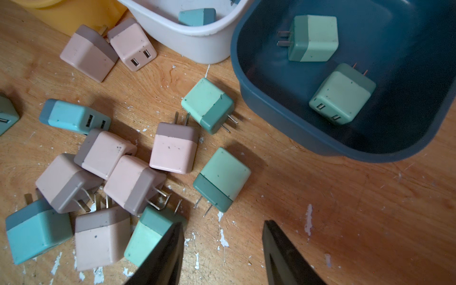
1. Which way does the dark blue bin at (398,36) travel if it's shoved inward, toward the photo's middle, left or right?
left
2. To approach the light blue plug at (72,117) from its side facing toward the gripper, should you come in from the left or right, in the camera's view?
right
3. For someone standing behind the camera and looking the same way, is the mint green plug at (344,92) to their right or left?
right
